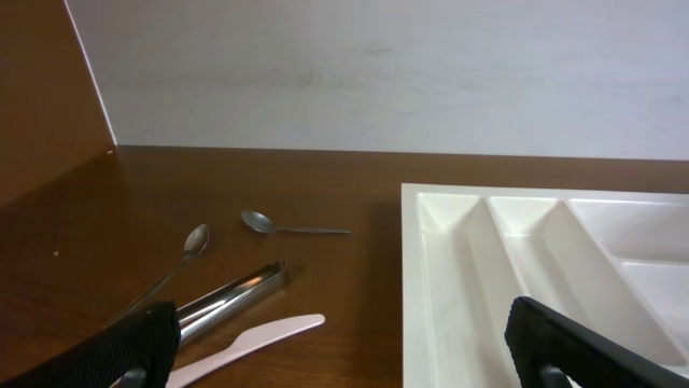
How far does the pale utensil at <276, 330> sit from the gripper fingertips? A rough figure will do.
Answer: 224 mm
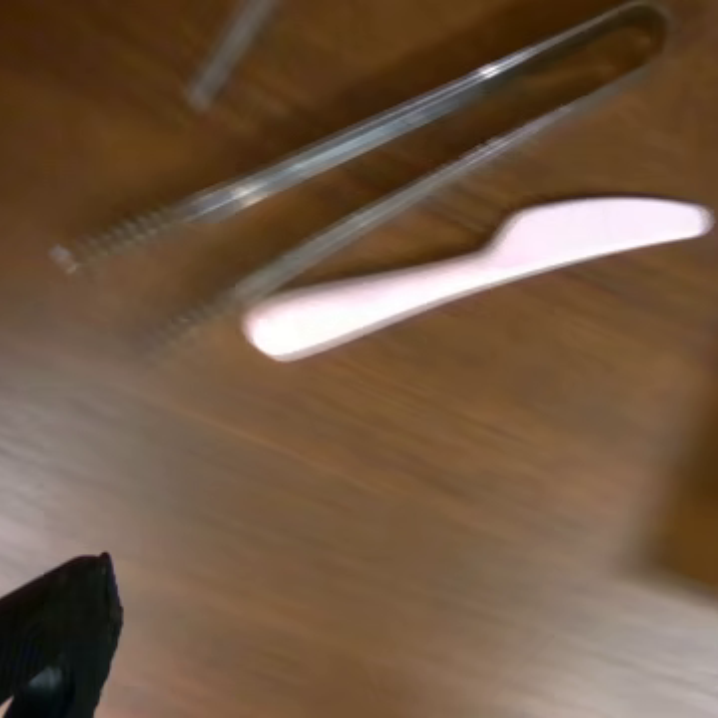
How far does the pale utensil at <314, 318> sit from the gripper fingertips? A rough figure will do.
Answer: 168 mm
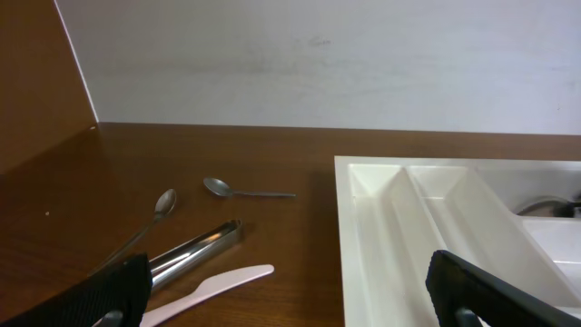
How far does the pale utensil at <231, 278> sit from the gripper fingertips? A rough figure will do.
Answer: 224 mm
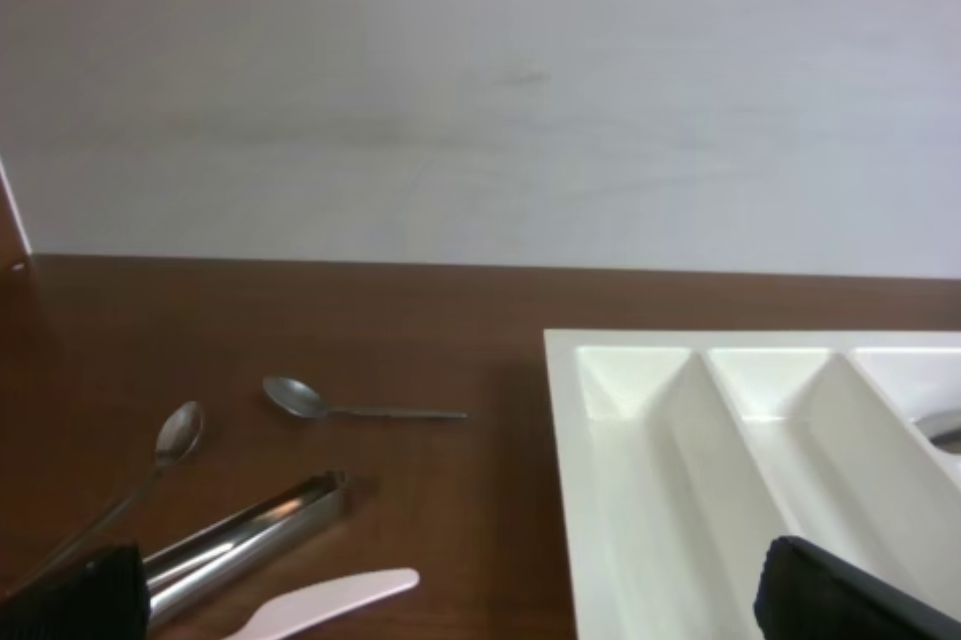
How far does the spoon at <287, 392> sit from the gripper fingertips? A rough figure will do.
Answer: 344 mm
